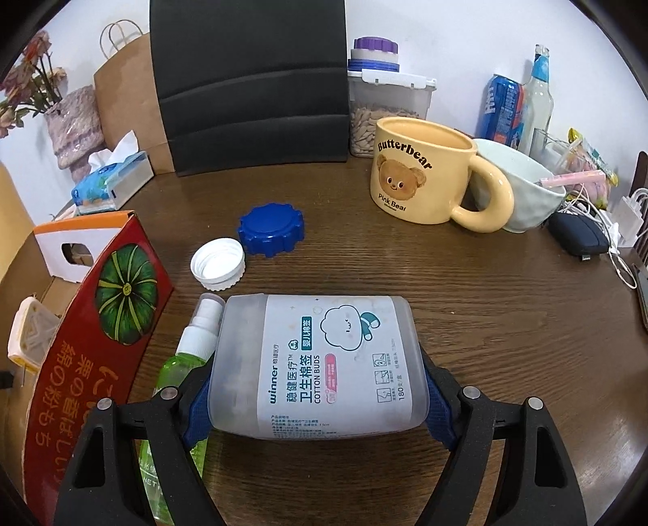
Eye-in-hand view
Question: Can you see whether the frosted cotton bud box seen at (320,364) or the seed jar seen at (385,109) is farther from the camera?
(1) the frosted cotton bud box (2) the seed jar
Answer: 2

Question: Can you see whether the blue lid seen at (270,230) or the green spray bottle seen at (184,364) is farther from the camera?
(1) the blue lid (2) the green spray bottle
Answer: 1

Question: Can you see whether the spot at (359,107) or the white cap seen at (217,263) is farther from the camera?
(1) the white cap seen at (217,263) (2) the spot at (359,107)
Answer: 2

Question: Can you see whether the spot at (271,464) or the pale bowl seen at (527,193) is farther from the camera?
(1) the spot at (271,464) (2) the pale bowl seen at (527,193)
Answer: 2

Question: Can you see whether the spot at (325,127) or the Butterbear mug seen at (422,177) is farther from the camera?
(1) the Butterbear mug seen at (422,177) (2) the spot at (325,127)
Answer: 2

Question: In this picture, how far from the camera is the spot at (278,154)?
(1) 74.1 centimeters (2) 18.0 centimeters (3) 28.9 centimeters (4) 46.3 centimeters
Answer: 3

